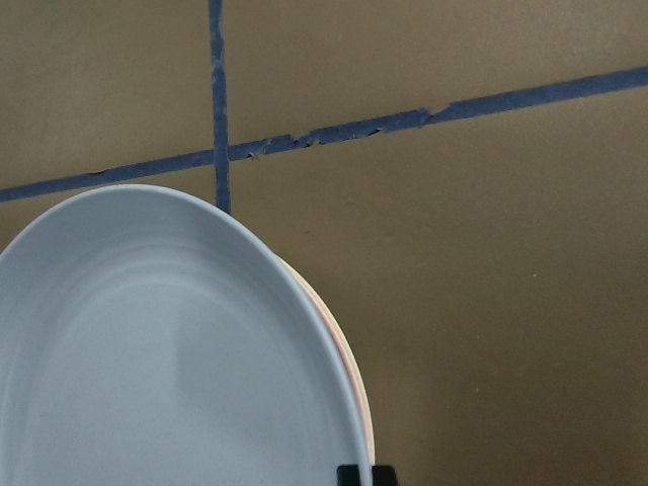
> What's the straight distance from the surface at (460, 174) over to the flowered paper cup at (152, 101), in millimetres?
Can't see any flowered paper cup.
> How do the blue plate at (153, 354) and the surface at (284, 259) compare, which is closer to the camera?
blue plate at (153, 354)
> From the camera's point of view, is the surface at (246, 305) more than 100 millimeters away? Answer yes or no.
Yes.
